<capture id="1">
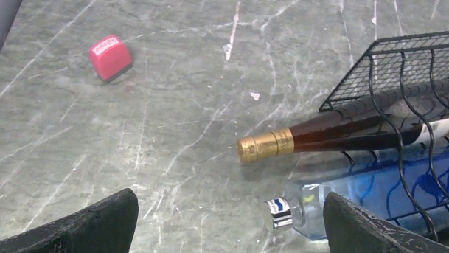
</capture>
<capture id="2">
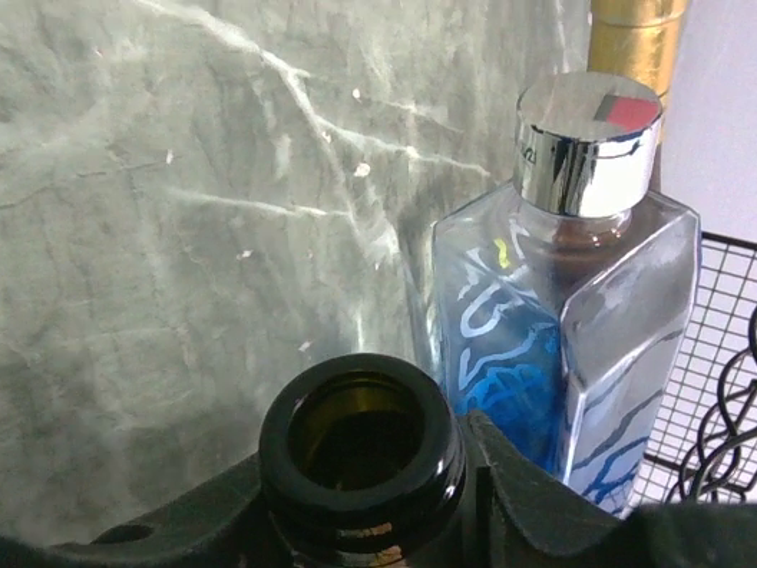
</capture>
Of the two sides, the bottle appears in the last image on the right.
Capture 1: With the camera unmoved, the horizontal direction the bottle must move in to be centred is left.
